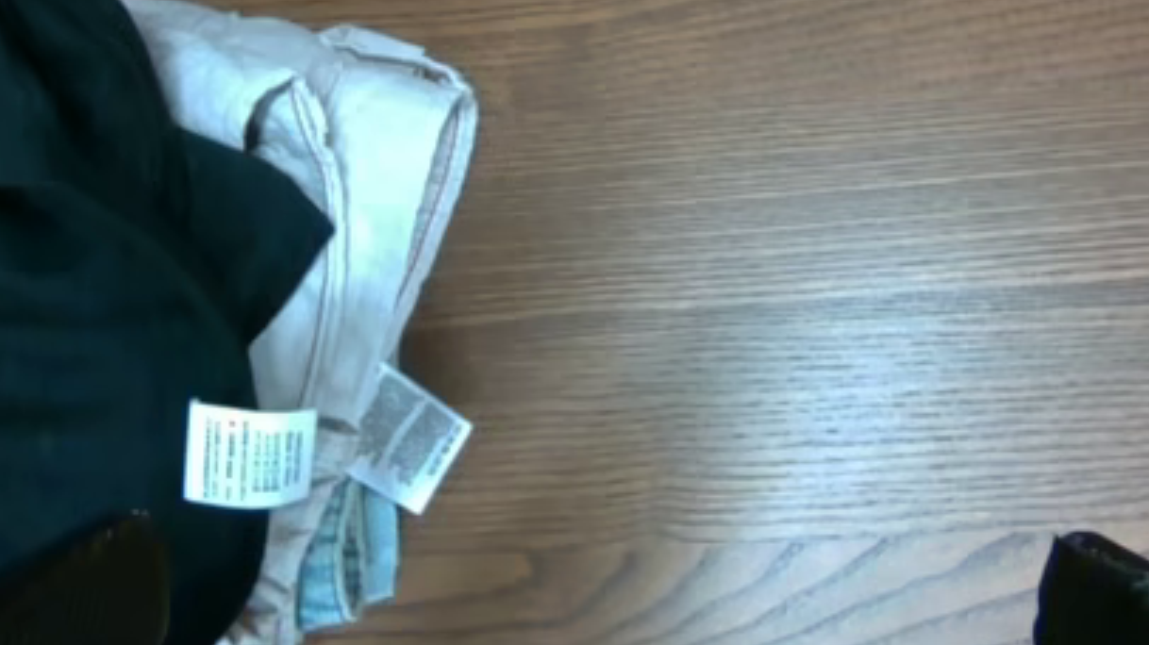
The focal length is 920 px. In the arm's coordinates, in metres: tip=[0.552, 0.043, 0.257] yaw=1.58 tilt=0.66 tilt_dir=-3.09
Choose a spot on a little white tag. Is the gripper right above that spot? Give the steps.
Little white tag: at (250, 448)
Spot straight below the gripper: (625, 466)
Gap right in the picture ≈ -0.096 m
Gap up in the picture ≈ 0.008 m
Picture right, in the arm's axes = (cos(yaw), sin(yaw)) = (cos(1.58), sin(1.58)) = (-0.009, 1.000)
Picture up, in the arm's axes = (-sin(yaw), cos(yaw)) = (-1.000, -0.009)
Move = gap right × picture right + gap up × picture up = -0.096 × (-0.009, 1.000) + 0.008 × (-1.000, -0.009) = (-0.007, -0.096) m
New position = tip + move = (0.552, 0.043) + (-0.007, -0.096) = (0.545, -0.053) m
Length of the move = √((-0.007)² + (-0.096)²) = 0.096 m
Lined up (within 0.02 m)? 0.096 ≥ 0.02, so no
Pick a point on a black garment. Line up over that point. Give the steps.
Black garment: at (4, 264)
Spot straight below the gripper: (625, 466)
Gap right in the picture ≈ -0.151 m
Gap up in the picture ≈ 0.051 m
Picture right, in the arm's axes = (cos(yaw), sin(yaw)) = (cos(1.58), sin(1.58)) = (-0.009, 1.000)
Picture up, in the arm's axes = (-sin(yaw), cos(yaw)) = (-1.000, -0.009)
Move = gap right × picture right + gap up × picture up = -0.151 × (-0.009, 1.000) + 0.051 × (-1.000, -0.009) = (-0.050, -0.151) m
New position = tip + move = (0.552, 0.043) + (-0.050, -0.151) = (0.502, -0.108) m
Length of the move = √((-0.050)² + (-0.151)²) = 0.159 m
Lined up already (within 0.02 m)? 0.159 ≥ 0.02, so no
